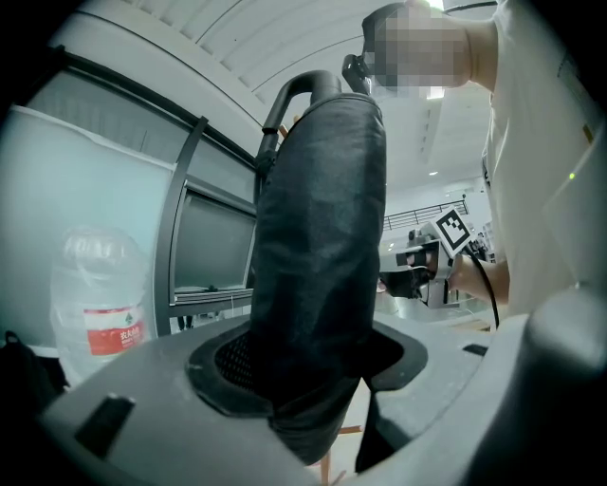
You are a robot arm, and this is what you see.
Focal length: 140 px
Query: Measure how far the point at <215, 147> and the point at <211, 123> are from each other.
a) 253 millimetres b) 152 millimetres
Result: a
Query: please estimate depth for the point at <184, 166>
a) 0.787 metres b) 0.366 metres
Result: a
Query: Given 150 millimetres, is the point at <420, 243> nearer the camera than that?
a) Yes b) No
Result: b
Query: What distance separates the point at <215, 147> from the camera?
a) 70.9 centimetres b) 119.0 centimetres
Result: b
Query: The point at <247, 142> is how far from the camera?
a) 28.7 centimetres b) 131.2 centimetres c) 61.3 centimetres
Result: b
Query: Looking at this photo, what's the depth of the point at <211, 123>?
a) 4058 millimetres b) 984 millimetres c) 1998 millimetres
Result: b
